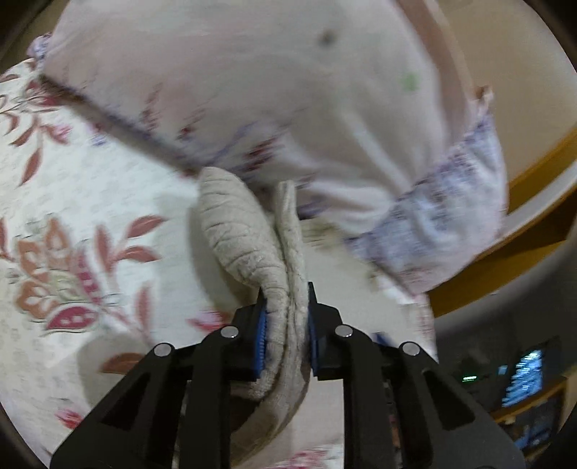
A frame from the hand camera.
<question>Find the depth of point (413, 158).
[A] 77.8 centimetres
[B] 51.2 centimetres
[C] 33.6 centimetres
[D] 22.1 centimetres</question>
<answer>[D] 22.1 centimetres</answer>
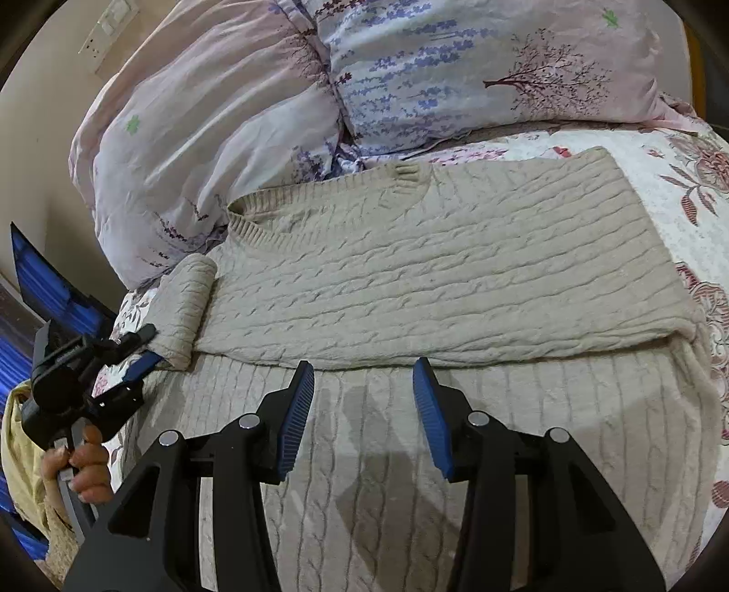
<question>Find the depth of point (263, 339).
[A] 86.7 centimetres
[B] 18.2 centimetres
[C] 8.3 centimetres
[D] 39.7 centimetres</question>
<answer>[B] 18.2 centimetres</answer>
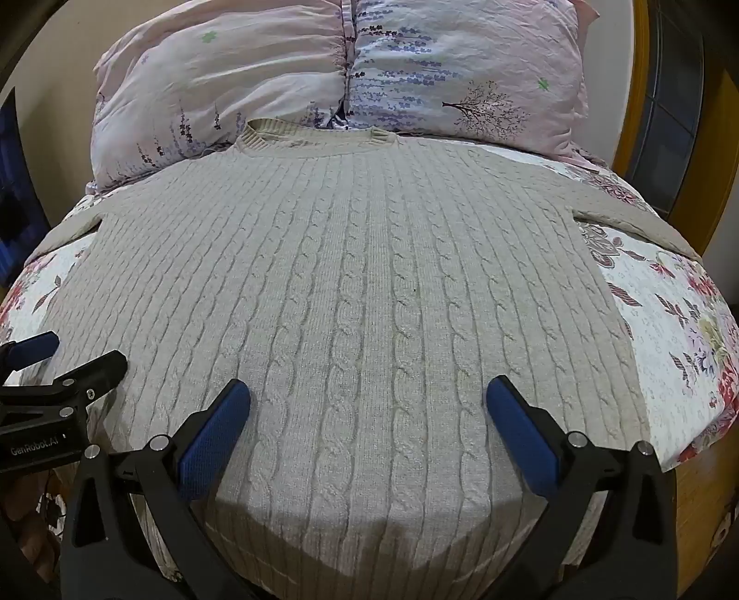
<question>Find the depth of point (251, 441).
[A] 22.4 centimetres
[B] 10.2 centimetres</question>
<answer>[B] 10.2 centimetres</answer>
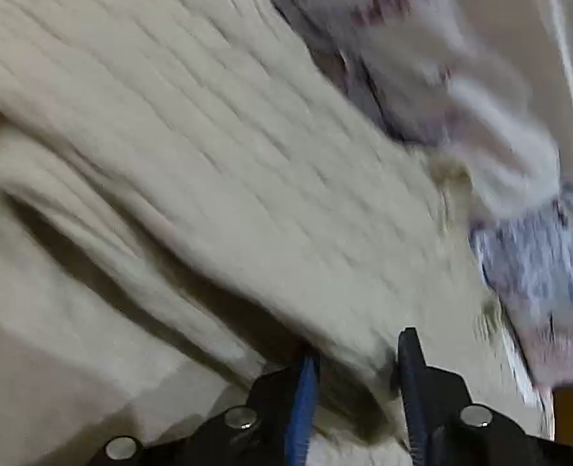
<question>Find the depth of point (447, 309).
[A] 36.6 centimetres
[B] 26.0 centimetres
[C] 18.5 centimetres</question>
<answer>[B] 26.0 centimetres</answer>
